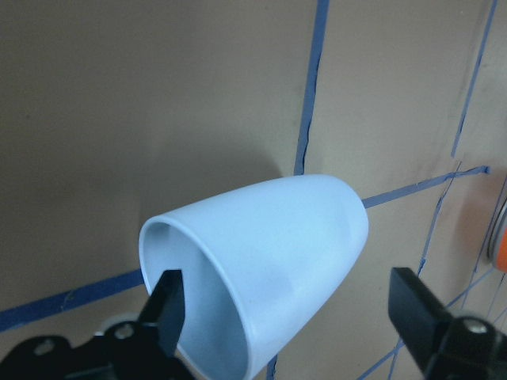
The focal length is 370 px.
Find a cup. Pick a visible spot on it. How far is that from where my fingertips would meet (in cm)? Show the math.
Where the fingertips would meet: pixel (286, 278), depth ~ 15.9 cm
Cup: pixel (263, 251), depth ~ 14.7 cm
Ahead = object depth - fingertip depth = 14.7 - 15.9 = -1.2 cm
Right of the fingertips ~ -1.0 cm
Down from the fingertips ~ -1.4 cm
Distance = sqrt(ahead**2 + right**2 + down**2) = sqrt((-1.2)**2 + (-1.0)**2 + (-1.4)**2) = 2.1 cm
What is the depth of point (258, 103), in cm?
20.3
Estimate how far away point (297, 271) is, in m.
0.155
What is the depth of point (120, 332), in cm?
9.9
